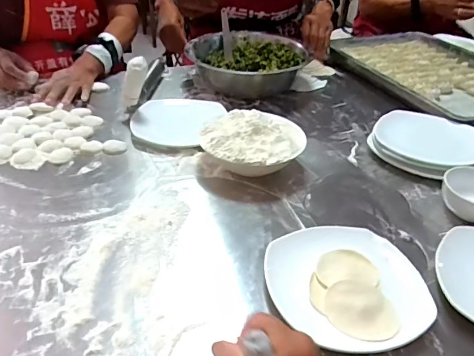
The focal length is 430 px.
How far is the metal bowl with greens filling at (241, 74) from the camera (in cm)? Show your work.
Opposite edges: (185, 57), (309, 57)
Real span ≈ 28.6 cm
Span in pixels = 309 − 185 = 124 px
Distance from the camera = focal length × real span / span in pixels = 430 × 28.6 / 124 = 99.2 cm
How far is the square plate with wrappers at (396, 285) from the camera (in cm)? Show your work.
Opposite edges: (267, 289), (428, 289)
Real span ≈ 19.0 cm
Span in pixels = 428 − 267 = 161 px
Distance from the camera = focal length × real span / span in pixels = 430 × 19.0 / 161 = 50.7 cm
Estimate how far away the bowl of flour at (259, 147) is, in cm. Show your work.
Opposite edges: (202, 129), (301, 153)
Real span ≈ 16.9 cm
Span in pixels = √((301 − 202)² + (153 − 129)²) = 102 px
Distance from the camera = focal length × real span / span in pixels = 430 × 16.9 / 102 = 71.2 cm
